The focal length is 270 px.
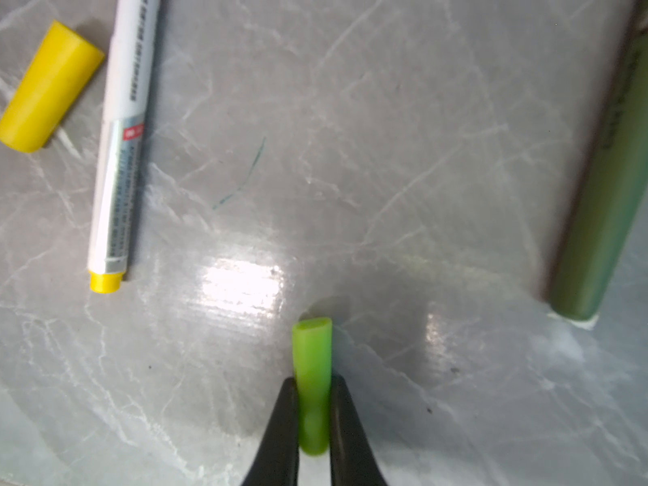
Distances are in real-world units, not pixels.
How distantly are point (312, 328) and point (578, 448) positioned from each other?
96 mm

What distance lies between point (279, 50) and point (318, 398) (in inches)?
3.92

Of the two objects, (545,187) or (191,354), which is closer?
(545,187)

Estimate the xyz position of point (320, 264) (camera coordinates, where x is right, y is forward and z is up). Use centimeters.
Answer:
(-0.1, 9.0, -0.6)

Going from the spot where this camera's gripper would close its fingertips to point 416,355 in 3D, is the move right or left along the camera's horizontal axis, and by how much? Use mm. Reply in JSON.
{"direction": "right", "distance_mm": 35}

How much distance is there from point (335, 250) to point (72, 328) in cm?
10.8

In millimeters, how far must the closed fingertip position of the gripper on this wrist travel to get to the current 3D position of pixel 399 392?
30

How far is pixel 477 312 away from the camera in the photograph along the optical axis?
8.8 centimetres

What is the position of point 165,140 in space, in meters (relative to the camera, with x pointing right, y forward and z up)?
(-0.052, 0.086, 0.031)

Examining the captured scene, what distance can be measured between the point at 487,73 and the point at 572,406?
3.94 inches

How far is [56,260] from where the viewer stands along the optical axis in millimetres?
99

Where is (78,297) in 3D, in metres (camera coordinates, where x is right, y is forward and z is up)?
(-0.094, 0.101, -0.019)

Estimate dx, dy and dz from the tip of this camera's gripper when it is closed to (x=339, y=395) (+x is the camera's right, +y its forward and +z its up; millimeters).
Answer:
(9, -13, 6)

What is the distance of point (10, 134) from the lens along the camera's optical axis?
0.081 meters

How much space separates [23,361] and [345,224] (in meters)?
0.143

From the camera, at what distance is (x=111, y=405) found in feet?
0.360

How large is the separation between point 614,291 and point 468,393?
5.1cm

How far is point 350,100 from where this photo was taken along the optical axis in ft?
0.259

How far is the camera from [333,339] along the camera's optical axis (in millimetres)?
95

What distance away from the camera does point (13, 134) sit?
81 millimetres

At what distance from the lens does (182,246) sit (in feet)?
0.305

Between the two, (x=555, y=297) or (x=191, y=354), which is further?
(x=191, y=354)

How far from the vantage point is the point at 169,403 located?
0.107m

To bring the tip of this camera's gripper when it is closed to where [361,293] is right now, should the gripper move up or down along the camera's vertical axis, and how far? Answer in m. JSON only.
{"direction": "up", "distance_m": 0.033}
